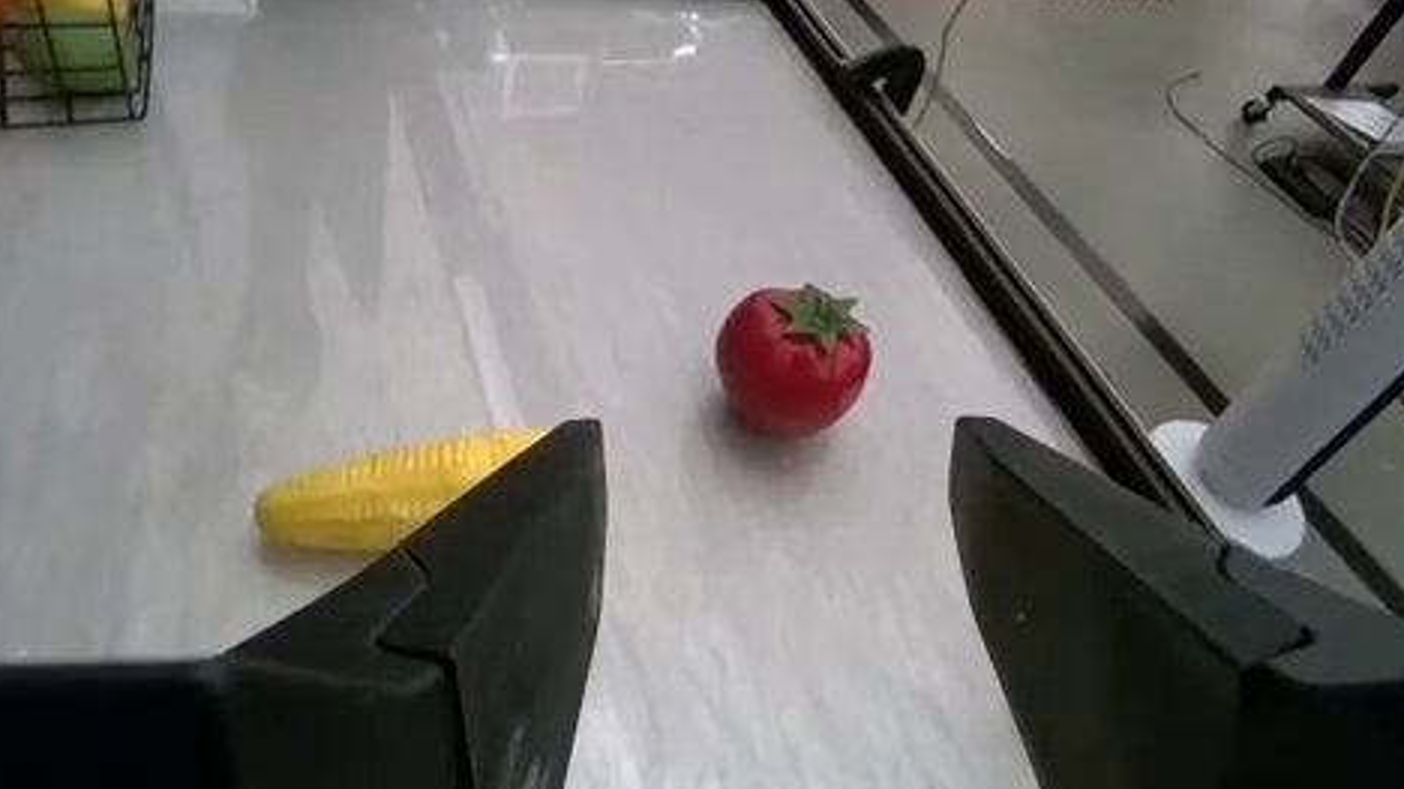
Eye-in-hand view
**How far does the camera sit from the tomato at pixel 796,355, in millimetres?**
~431 millimetres

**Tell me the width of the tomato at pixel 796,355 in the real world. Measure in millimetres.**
~69 millimetres

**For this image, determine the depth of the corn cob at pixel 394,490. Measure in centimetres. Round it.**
~35 centimetres

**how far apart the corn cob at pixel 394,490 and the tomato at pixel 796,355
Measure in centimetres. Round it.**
~18 centimetres

